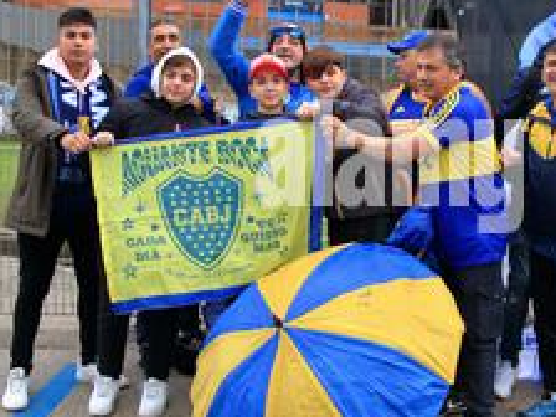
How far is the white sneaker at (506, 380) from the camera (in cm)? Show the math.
Opposite edges: (509, 361), (501, 399)
Actual size across the line of sight ~ 21.7 cm
Apparent size = sqrt((509 - 501)**2 + (399 - 361)**2) = 39 px
Focal length ~ 840 px
Depth = focal length * actual size / apparent size = 840 * 21.7 / 39 = 467.4 cm
